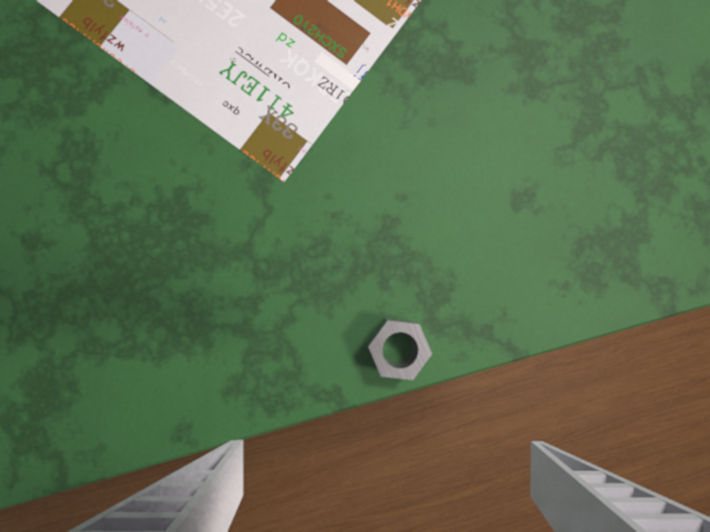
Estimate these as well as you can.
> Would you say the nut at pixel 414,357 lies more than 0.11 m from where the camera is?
Yes
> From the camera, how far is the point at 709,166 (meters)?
It's about 0.266 m away.
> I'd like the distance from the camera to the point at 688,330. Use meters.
Close to 1.172 m.
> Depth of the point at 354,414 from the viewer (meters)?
I'd say 1.111 m.
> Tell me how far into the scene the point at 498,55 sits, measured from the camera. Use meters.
Maybe 0.260 m.
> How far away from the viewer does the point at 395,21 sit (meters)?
It's roughly 0.257 m from the lens.
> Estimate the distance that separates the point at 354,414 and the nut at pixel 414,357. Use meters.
Roughly 0.941 m.
